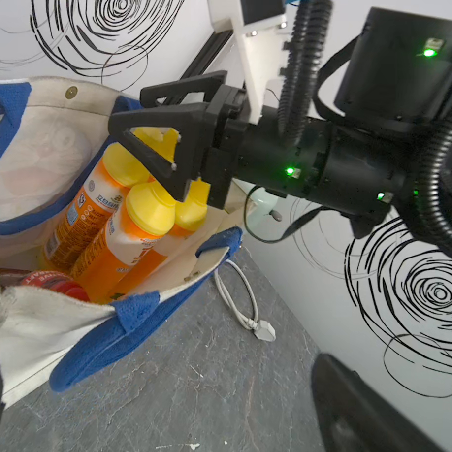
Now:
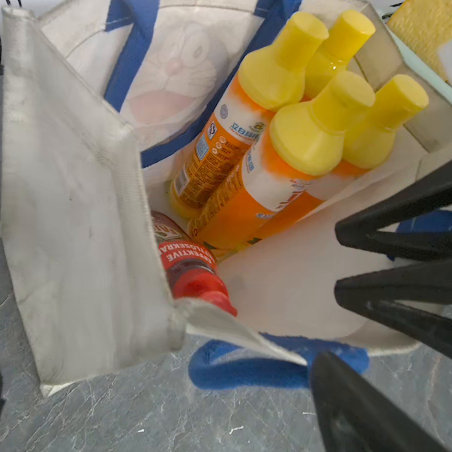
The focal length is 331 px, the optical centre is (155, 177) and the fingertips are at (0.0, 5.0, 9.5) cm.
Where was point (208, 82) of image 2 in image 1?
[75, 164]
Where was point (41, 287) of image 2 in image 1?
out of view
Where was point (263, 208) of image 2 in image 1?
[122, 263]
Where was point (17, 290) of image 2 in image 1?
out of view
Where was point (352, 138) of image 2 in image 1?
[180, 209]
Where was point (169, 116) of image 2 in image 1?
[40, 189]
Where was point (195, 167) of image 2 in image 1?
[65, 231]
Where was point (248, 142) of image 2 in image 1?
[110, 210]
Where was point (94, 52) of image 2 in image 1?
out of view
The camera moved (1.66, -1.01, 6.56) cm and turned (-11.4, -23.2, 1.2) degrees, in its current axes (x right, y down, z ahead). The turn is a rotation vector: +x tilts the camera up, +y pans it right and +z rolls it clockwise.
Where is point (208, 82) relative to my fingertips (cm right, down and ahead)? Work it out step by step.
Same point in image 1: (75, 164)
Lens distortion: small, but non-square pixels can throw off triangulation
Depth by eye ≈ 31.4 cm
Right of the camera ≈ 5.0 cm
Down from the camera ≈ -8.4 cm
Offset = (right, down, depth) - fingertips = (5.0, -8.4, 31.4) - (0.0, 5.0, 9.5) = (5.0, -13.4, 21.9) cm
Between the fingers? no
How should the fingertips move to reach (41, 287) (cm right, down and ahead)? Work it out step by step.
Same point in image 1: out of view, so can't triangulate
Depth by eye ≈ 27.9 cm
Right of the camera ≈ -9.7 cm
Down from the camera ≈ 8.7 cm
Offset = (right, down, depth) - fingertips = (-9.7, 8.7, 27.9) - (0.0, 5.0, 9.5) = (-9.7, 3.7, 18.4) cm
Between the fingers? no
